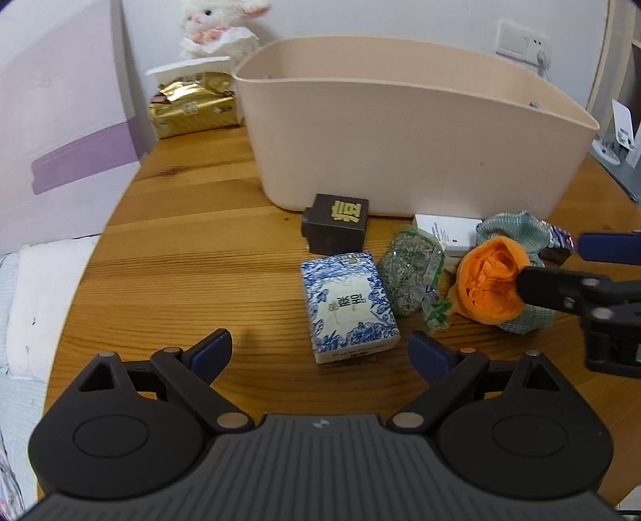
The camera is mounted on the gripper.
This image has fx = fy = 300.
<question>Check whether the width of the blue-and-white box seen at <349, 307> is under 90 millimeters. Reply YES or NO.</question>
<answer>YES</answer>
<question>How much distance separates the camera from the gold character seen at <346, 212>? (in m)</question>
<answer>It's about 0.201 meters away.</answer>
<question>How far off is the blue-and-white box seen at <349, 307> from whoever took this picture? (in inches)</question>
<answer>I'd say 6.5 inches.</answer>
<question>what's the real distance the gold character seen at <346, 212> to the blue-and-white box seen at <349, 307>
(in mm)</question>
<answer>It comes to 69 millimeters.</answer>
